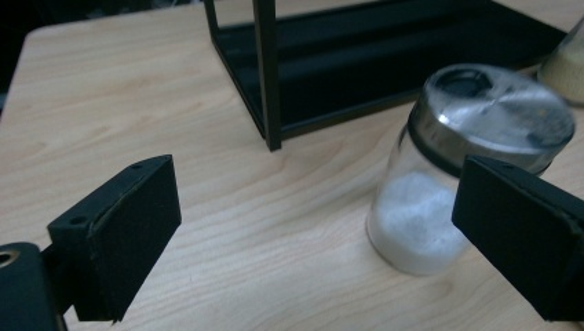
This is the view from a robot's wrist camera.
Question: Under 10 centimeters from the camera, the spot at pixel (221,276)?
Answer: no

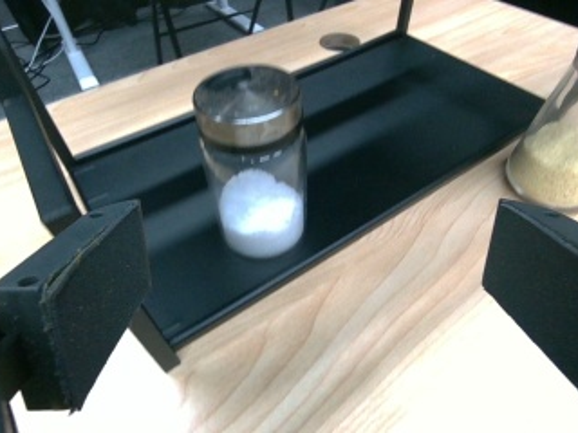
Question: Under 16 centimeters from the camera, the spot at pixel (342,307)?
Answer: no

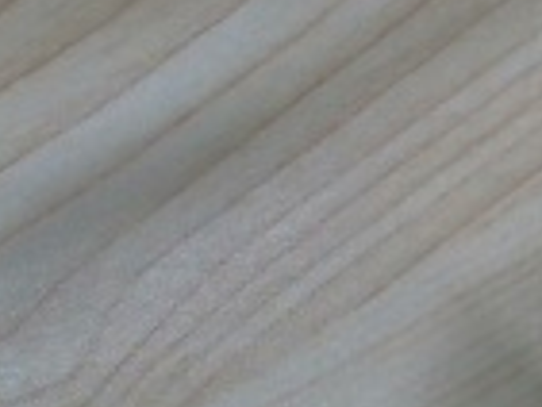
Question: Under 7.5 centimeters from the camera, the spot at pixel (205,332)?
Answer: no

